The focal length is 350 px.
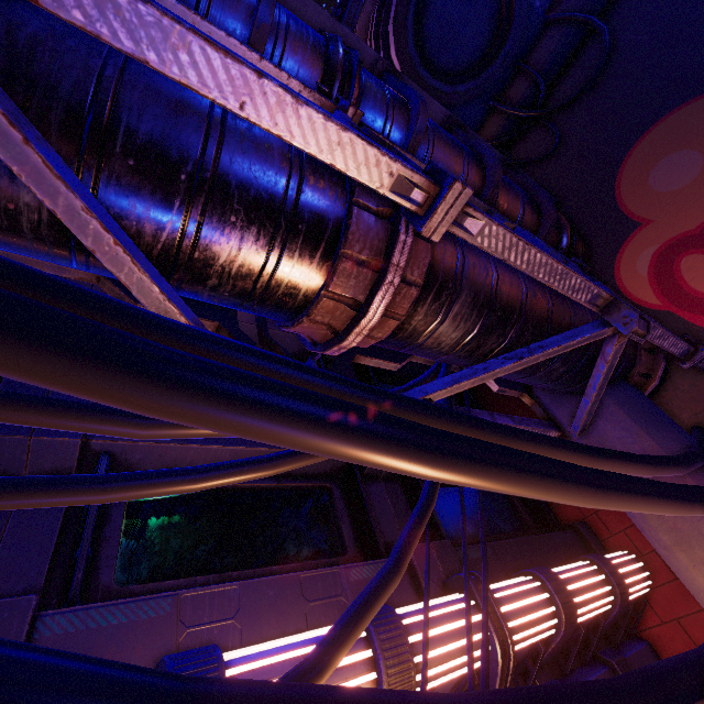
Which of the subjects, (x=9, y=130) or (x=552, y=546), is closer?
(x=9, y=130)

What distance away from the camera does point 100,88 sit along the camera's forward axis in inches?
65.6

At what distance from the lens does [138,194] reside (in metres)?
1.82

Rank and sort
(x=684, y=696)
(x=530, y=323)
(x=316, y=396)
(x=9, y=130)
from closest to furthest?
(x=316, y=396), (x=9, y=130), (x=684, y=696), (x=530, y=323)

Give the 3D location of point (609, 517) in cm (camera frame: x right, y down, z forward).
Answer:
(560, 359, 764)

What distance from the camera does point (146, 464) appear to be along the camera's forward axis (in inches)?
179

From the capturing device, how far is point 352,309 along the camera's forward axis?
261 cm

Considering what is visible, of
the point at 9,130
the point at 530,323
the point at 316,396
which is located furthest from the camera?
the point at 530,323

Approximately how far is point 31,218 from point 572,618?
7.37 metres

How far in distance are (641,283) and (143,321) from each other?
7803mm

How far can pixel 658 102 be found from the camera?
658 cm

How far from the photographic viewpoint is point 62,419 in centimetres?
170

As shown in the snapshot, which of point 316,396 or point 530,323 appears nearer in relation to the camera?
point 316,396

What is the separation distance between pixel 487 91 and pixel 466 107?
0.61 m

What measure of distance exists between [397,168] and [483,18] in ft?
25.5

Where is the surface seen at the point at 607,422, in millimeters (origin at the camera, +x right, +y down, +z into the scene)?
(3514, 975, 4836)

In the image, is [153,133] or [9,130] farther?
[153,133]

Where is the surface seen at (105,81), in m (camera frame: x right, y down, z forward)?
(-1.17, -1.28, 1.67)

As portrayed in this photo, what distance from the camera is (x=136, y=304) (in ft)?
9.59

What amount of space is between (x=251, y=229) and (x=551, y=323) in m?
3.29

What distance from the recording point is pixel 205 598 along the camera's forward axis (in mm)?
3553

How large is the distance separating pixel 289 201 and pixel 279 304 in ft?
2.31

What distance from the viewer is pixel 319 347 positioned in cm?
303
